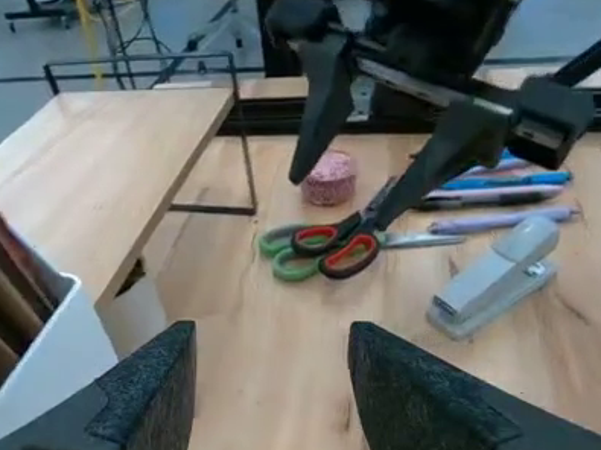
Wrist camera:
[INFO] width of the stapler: 1.9 inches
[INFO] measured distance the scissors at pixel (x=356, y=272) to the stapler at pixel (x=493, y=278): 4.4 inches
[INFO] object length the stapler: 5.0 inches
